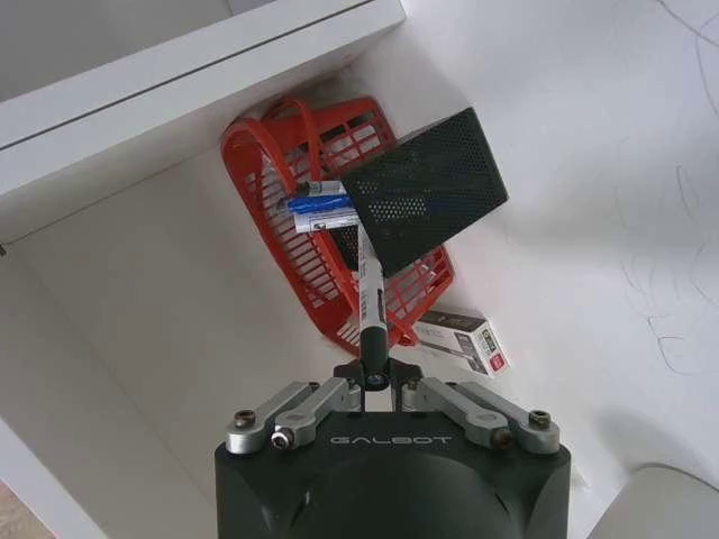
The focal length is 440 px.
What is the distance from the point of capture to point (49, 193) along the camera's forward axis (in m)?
0.28

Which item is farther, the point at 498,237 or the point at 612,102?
the point at 498,237

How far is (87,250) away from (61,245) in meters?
0.02

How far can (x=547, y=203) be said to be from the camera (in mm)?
288

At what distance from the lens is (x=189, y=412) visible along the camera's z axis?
19.36 inches

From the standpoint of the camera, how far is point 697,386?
26.9 cm

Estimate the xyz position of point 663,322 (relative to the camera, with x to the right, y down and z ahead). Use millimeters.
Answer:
(187, 30, 264)

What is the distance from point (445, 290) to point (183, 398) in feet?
1.02

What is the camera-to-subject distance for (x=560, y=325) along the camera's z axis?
345mm

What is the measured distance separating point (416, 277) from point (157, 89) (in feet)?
0.83

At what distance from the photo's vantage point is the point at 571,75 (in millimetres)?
229

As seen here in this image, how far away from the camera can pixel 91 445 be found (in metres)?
0.30

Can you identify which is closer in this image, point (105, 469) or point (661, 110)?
point (661, 110)

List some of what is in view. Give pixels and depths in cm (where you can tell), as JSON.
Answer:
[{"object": "black mesh holder", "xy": [429, 189]}, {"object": "red basket", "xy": [283, 219]}, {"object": "white-and-black pen", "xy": [370, 301]}, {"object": "small box", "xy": [463, 340], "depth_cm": 44.4}]

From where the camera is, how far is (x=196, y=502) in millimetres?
454

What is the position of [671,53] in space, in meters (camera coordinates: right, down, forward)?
(0.135, -0.094, 0.187)

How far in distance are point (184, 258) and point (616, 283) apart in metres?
0.40

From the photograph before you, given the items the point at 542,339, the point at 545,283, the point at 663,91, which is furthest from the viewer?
the point at 542,339
